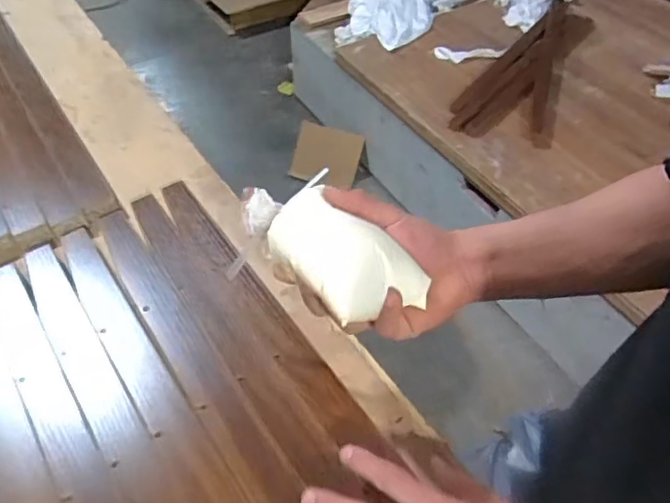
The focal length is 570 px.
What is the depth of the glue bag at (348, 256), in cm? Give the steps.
Opposite edges: (254, 188), (381, 312)
Actual span ≈ 13.5 cm
Apparent span = √((381 - 254)² + (312 - 188)²) = 177 px
Depth = focal length × actual span / apparent span = 570 × 13.5 / 177 = 43.5 cm
